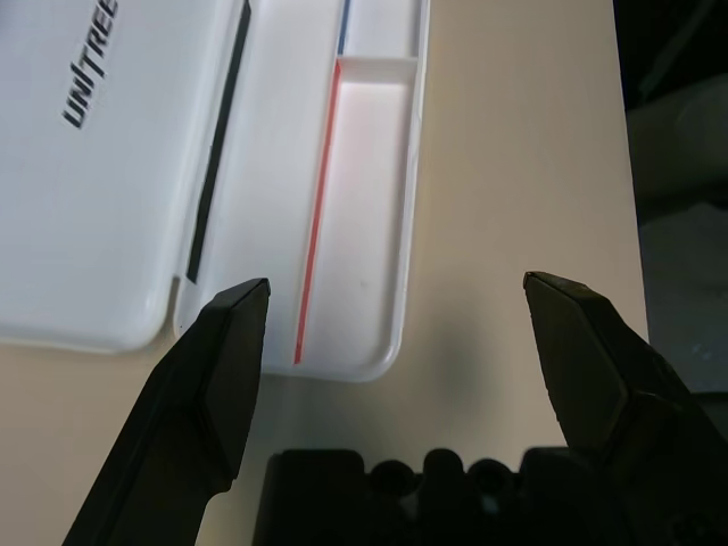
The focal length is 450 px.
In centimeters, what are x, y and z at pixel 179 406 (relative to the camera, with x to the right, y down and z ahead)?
(-3.2, 2.2, 7.6)

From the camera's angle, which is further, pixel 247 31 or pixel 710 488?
pixel 247 31

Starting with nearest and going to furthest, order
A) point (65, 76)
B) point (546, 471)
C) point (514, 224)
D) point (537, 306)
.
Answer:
point (546, 471)
point (537, 306)
point (65, 76)
point (514, 224)

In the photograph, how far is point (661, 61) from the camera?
2.527 ft

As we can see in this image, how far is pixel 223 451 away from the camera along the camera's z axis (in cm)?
8.5

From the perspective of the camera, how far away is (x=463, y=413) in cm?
16.9

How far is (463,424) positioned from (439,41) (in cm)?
17.3

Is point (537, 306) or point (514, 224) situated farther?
point (514, 224)

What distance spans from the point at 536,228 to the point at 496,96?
2.57 inches

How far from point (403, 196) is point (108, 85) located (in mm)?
117

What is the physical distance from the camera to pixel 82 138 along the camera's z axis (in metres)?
0.15

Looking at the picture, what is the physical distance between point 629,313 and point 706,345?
99.9cm

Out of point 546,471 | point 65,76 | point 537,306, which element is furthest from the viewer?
point 65,76

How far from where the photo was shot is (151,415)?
7.5 cm

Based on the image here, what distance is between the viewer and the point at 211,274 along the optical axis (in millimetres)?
182

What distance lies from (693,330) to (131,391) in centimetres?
111.2

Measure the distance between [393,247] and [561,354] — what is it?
0.10 meters

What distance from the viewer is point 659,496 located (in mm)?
71

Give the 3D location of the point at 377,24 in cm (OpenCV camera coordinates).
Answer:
(0.6, -12.0, 21.4)

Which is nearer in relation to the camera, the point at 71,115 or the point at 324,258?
the point at 71,115

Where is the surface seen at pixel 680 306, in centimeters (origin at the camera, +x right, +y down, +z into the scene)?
(68.2, 6.8, 96.2)

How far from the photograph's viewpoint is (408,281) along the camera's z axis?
0.18m

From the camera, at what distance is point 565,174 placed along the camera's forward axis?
193mm
